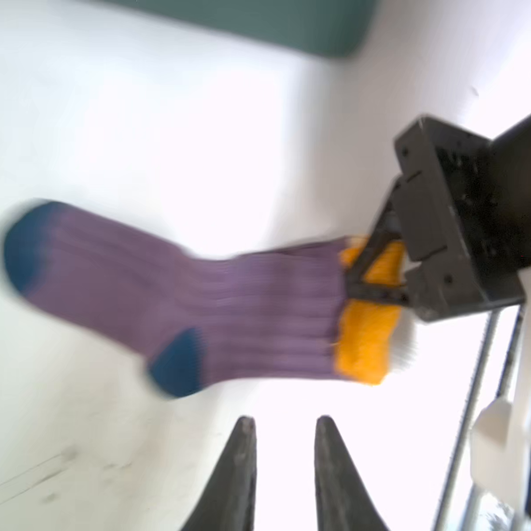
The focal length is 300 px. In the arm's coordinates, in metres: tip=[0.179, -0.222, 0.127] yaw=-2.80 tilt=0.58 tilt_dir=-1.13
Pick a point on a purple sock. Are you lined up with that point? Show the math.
Purple sock: at (239, 317)
Where the gripper would land: (294, 362)
Offset right in the picture: about -0.040 m
Offset up in the picture: about 0.029 m
Picture right, in the arm's axes = (cos(yaw), sin(yaw)) = (cos(-2.80), sin(-2.80)) = (-0.942, -0.335)
Picture up, in the arm's axes = (-sin(yaw), cos(yaw)) = (0.335, -0.942)
Move = offset right * picture right + offset up * picture up = -0.040 * (-0.942, -0.335) + 0.029 * (0.335, -0.942) = (0.047, -0.014) m
Goal = tip + move = (0.179, -0.222) + (0.047, -0.014) = (0.226, -0.236) m
Length of the move = sqrt(0.047^2 + (-0.014)^2) = 0.049 m
Lined up (within 0.02 m)? 0.049 >= 0.02, so no
